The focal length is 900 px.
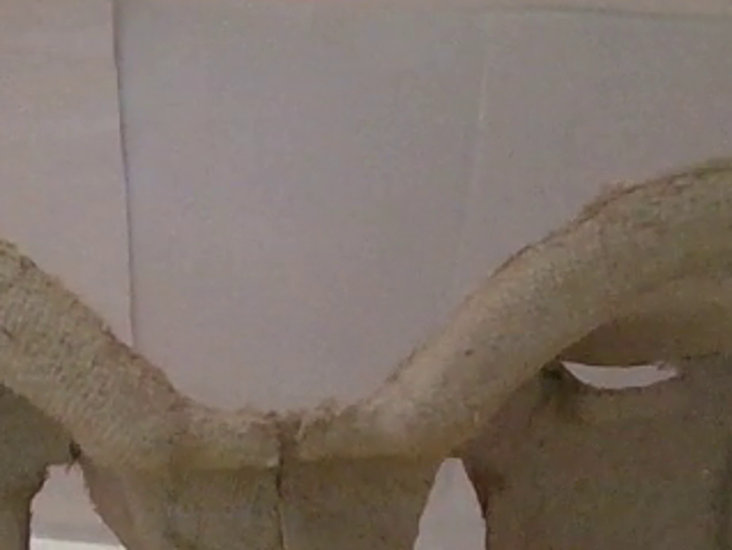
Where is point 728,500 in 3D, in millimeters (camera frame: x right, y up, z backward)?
(45, -28, -117)

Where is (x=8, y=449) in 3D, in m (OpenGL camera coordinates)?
(-0.042, -0.021, -0.103)

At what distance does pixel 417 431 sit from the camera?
72mm

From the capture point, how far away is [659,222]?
0.07 m

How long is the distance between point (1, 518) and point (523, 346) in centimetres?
7.0

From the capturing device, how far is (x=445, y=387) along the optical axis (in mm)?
72

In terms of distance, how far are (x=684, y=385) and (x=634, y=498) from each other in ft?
0.05

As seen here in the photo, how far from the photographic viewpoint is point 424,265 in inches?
6.86

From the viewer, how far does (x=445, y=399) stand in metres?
0.07

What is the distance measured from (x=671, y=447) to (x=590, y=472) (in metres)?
0.01

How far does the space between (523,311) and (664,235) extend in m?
0.01

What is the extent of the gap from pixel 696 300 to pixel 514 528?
38 mm

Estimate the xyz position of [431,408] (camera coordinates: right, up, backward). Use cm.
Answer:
(0.5, -1.1, -7.2)

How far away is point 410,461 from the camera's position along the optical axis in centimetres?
7.5

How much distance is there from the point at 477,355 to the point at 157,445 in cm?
2.6

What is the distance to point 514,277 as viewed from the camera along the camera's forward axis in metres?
0.07

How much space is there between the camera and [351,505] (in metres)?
0.07

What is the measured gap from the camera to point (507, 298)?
7.3cm
